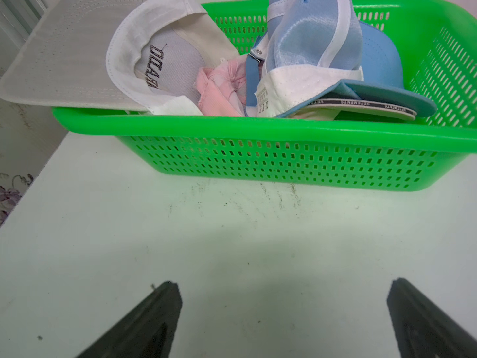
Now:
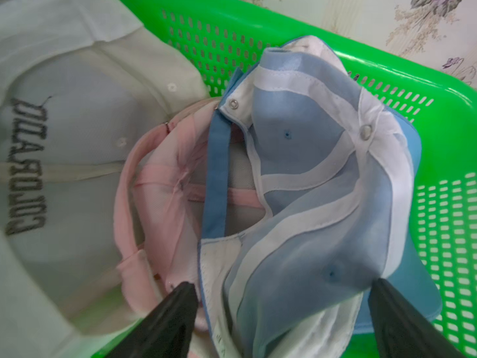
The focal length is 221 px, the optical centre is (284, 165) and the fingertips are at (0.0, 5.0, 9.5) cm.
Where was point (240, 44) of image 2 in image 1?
[259, 23]
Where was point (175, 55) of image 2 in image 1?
[223, 36]
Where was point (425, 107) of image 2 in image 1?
[387, 21]
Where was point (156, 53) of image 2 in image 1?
[213, 33]
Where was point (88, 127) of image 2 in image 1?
[180, 68]
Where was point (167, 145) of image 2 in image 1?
[222, 65]
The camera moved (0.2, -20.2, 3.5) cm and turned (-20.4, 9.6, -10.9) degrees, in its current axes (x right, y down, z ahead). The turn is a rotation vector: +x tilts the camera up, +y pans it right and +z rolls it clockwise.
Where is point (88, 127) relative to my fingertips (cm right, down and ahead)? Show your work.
Match in image 1: (180, 68)
Lens distortion: small
Corrected for the turn = (180, 68) rotated by (20.4, -9.6, 10.9) degrees = (126, -104)
Shift in y = -104 - 127 = -231 px
Pixels from centre = -104 - 165 = -269 px
Depth = (focal length * move down - pixels from centre * move ahead) / shift = (221 * (-20.2) - (-269) * 3.5) / (-231) = (-4464.2 - (-941.5)) / (-231) = -3522.7 / (-231) = 15.2 cm
Right of the camera ≈ -13.6 cm
Down from the camera ≈ -2.4 cm
Offset = (right, down, depth) - fingertips = (-13.6, -2.4, 15.2) - (0.0, 5.0, 9.5) = (-13.6, -7.4, 5.7) cm
Between the fingers? no
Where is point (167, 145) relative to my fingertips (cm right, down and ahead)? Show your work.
Match in image 1: (222, 65)
Lens distortion: small
Corrected for the turn = (222, 65) rotated by (20.4, -9.6, 10.9) degrees = (191, -87)
Shift in y = -87 - 145 = -232 px
Pixels from centre = -87 - 165 = -252 px
Depth = (focal length * move down - pixels from centre * move ahead) / shift = (221 * (-20.2) - (-252) * 3.5) / (-232) = (-4464.2 - (-882)) / (-232) = -3582.2 / (-232) = 15.4 cm
Right of the camera = (x - centre x) * depth / focal length = (167 - 284) * 15.4 / 221 = -8.2 cm
Down from the camera = (y - centre y) * depth / focal length = (145 - 165) * 15.4 / 221 = -1.4 cm
Offset = (right, down, depth) - fingertips = (-8.2, -1.4, 15.4) - (0.0, 5.0, 9.5) = (-8.2, -6.4, 5.9) cm
Between the fingers? no
